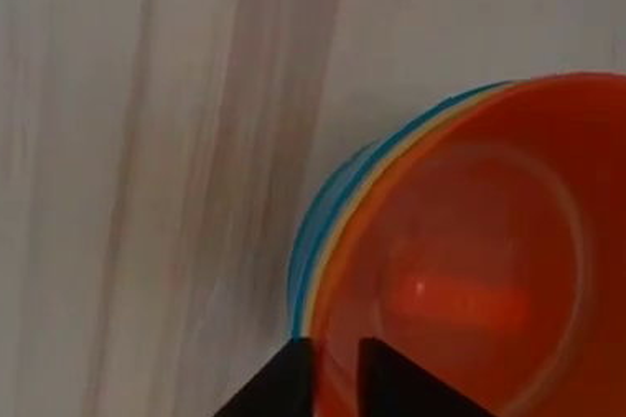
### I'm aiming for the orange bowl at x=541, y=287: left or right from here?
right

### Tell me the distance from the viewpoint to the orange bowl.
roughly 15.6 centimetres

